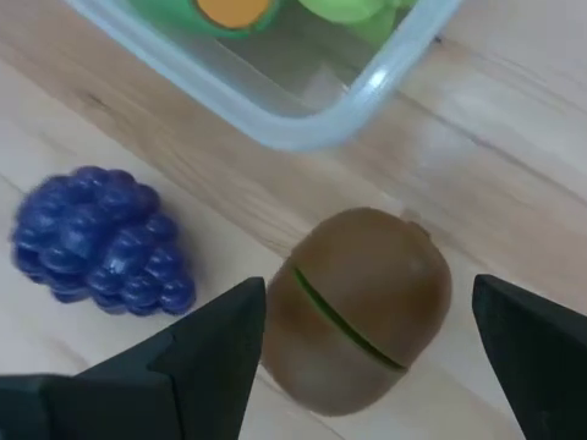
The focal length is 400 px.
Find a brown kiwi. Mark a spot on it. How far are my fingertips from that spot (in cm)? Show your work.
Where the fingertips would meet: pixel (371, 290), depth ≈ 10.9 cm
Brown kiwi: pixel (362, 311), depth ≈ 10.8 cm
Forward = object depth − fingertip depth = 10.8 − 10.9 = -0.1 cm
Right of the fingertips ≈ -0.2 cm
Down from the fingertips ≈ 0.5 cm
Distance = √(forward² + right² + down²) = √((-0.1)² + (-0.2)² + 0.5²) = 0.5 cm
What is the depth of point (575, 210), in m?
0.141
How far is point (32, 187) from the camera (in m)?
0.181
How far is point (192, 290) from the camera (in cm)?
14.4
